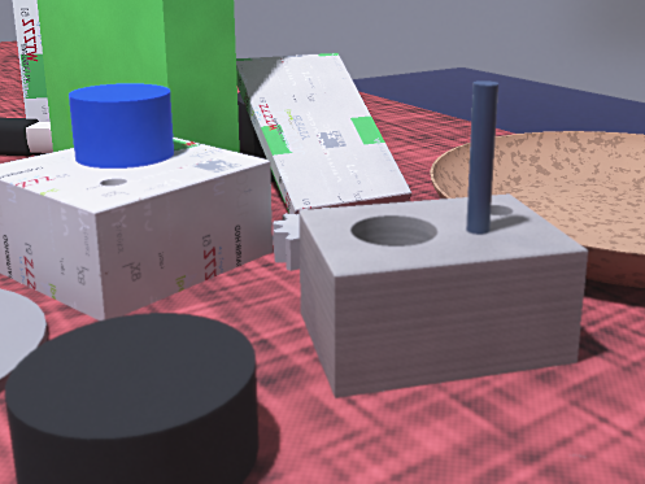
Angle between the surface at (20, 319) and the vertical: 90 degrees
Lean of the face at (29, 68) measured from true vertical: 0 degrees
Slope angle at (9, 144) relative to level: 88 degrees
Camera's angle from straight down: 68 degrees
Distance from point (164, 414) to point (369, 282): 2.5 inches
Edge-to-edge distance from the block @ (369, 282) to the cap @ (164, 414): 0.9 inches
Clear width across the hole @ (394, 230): 1.0 inches
